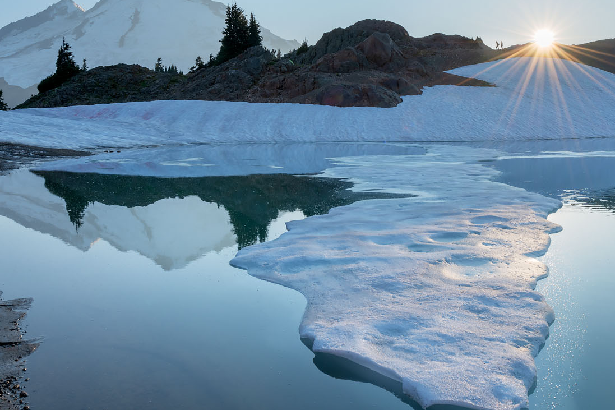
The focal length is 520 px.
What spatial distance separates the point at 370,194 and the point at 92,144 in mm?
20560

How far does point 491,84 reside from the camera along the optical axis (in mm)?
46514

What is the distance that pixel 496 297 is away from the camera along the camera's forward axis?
5817mm

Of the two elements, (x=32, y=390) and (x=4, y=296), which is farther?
(x=4, y=296)

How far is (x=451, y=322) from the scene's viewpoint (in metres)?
5.19

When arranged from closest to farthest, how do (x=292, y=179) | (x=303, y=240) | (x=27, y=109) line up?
(x=303, y=240)
(x=292, y=179)
(x=27, y=109)

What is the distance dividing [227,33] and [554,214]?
5149 cm

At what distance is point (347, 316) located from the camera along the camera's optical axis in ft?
17.9

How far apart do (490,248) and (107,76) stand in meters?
51.8

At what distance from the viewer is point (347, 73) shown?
47.0 m

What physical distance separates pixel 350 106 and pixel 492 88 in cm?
1433

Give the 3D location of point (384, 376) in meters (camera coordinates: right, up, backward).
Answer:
(0.64, -1.42, -4.37)

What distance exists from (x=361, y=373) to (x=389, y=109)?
3682 centimetres

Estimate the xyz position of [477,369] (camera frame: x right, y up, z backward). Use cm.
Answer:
(141, -136, -431)

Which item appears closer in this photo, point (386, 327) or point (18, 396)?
point (18, 396)

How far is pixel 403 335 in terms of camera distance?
4983mm

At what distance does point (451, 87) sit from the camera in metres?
45.6

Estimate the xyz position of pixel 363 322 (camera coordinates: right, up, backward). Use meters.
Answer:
(0.56, -1.17, -5.26)

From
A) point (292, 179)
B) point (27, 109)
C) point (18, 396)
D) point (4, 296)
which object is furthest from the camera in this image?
point (27, 109)

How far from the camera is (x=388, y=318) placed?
5.31 m

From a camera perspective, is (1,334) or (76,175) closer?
(1,334)

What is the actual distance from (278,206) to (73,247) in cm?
451

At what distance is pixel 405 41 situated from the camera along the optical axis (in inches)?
2283
